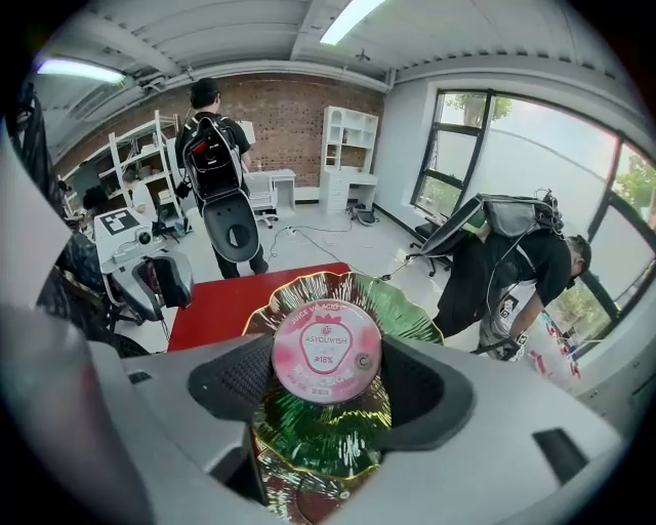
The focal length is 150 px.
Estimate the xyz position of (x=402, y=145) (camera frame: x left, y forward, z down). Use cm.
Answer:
(-141.1, 235.5, -217.8)

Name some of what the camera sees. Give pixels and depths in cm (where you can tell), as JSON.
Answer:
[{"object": "cup", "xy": [326, 350], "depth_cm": 7.0}, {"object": "top tier", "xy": [403, 310]}]

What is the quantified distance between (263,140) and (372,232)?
8.511 ft

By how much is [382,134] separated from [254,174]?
109.14 inches

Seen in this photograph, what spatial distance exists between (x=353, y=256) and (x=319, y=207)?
168.8 centimetres

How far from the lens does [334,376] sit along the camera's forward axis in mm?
65

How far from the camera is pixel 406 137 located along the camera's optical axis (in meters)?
2.217

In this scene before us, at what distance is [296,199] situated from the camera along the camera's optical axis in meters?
3.224

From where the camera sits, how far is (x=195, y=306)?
391mm

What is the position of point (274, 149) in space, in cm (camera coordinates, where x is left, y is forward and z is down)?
(100.4, 246.5, -209.7)

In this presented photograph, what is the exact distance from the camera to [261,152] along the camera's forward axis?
2420mm

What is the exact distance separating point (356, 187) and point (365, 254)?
2124 mm

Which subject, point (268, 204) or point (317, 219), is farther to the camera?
point (317, 219)

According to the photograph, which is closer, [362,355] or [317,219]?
[362,355]

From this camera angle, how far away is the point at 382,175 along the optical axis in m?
3.011

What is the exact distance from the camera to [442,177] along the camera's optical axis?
209.2 cm

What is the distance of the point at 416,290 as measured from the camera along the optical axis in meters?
1.609

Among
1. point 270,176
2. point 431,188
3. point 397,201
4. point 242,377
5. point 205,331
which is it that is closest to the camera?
point 242,377
